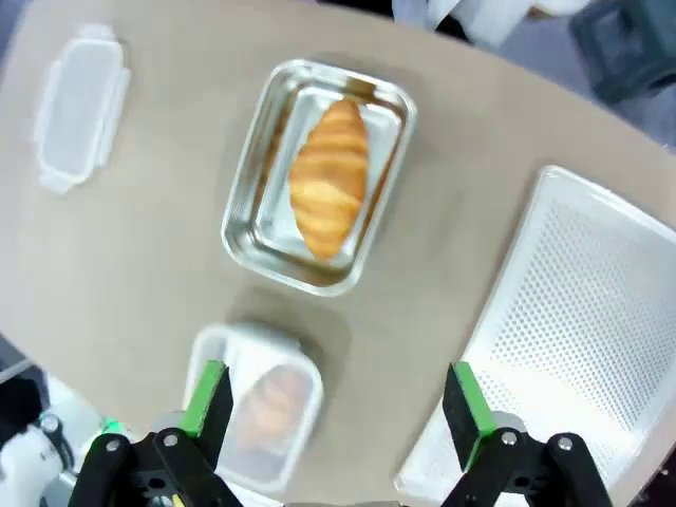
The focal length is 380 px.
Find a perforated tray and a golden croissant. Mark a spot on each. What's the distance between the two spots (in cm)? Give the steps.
Perforated tray: pixel (571, 351), depth ≈ 35.5 cm
Golden croissant: pixel (327, 174), depth ≈ 31.1 cm
Offset in the image plane ≈ 31.3 cm
Depth offset = 35.5 - 31.1 = 4.4 cm
Distance = √(offset in the image plane² + depth offset²) = √(31.3² + 4.4²) = 31.6 cm
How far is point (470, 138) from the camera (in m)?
0.33
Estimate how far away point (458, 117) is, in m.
0.33
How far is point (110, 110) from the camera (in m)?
0.38
